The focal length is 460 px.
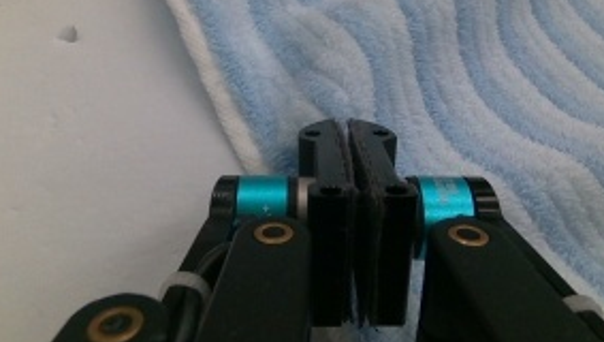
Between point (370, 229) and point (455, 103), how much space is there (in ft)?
0.203

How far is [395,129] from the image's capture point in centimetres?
11.5

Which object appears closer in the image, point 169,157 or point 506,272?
point 506,272

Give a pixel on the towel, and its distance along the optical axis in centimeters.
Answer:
(536,43), 14.7 centimeters

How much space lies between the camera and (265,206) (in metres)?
0.082

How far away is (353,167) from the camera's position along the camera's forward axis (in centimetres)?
8.9

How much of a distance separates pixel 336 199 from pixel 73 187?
71 mm

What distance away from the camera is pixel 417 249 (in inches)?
3.18

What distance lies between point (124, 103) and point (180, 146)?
0.021m

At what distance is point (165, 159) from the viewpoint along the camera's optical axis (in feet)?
0.392

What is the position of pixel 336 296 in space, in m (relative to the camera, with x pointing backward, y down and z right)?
(-0.081, 0.021, 0.006)

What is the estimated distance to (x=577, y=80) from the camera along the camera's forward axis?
138 mm

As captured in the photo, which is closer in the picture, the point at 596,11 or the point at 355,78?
the point at 355,78

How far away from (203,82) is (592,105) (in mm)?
108

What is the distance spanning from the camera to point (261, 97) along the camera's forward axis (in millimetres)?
112

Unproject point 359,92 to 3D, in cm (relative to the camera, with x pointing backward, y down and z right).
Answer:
(-11.7, -2.0, 1.5)

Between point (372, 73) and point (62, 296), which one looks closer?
point (62, 296)

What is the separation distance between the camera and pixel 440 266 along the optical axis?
6.9 centimetres
